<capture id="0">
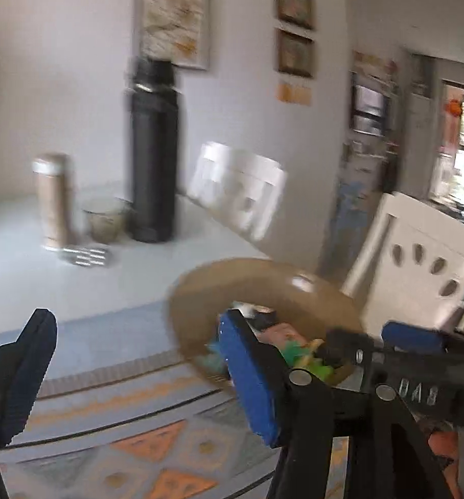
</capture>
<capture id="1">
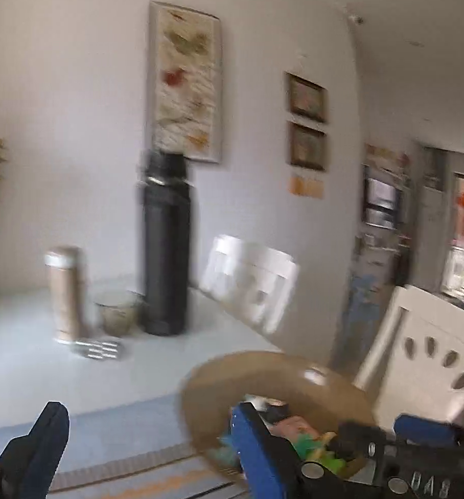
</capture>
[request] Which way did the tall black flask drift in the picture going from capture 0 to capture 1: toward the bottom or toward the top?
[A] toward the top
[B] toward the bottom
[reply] [B] toward the bottom
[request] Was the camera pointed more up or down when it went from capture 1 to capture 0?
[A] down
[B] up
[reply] [A] down
